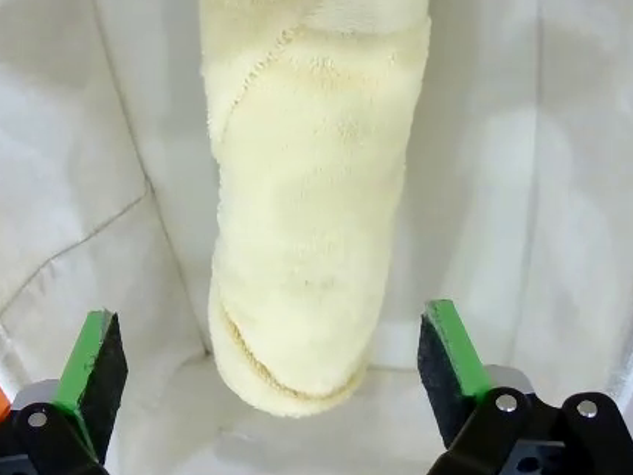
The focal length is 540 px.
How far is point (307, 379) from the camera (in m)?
0.23
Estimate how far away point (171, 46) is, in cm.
24.5
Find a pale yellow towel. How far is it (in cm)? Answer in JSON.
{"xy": [315, 11], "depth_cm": 15.0}
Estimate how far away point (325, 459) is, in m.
0.26
